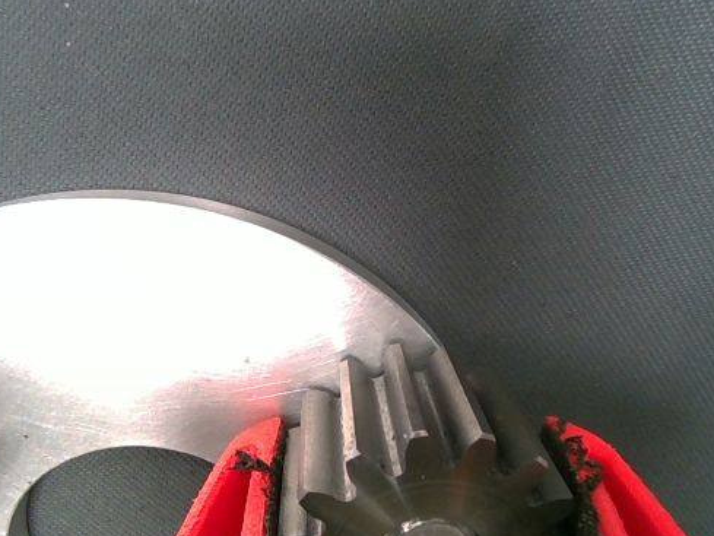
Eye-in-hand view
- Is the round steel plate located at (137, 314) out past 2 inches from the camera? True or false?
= true
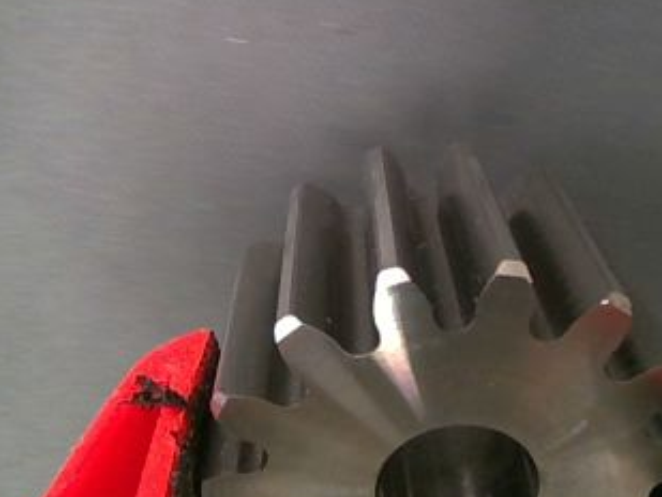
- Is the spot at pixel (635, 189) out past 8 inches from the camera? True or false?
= false
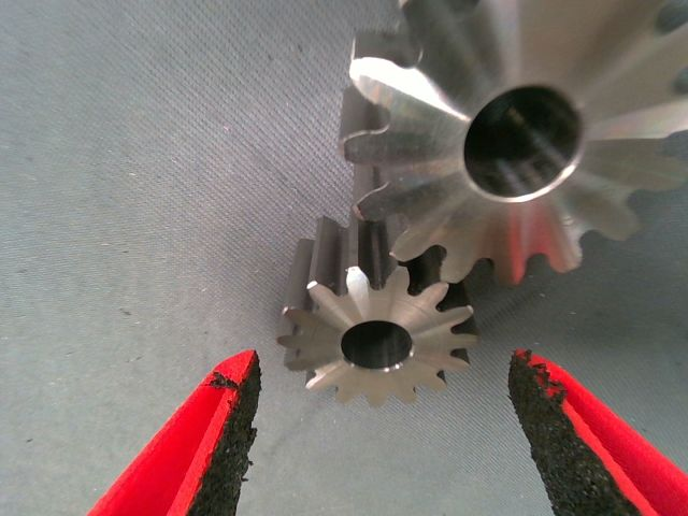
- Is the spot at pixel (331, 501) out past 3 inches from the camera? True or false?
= true
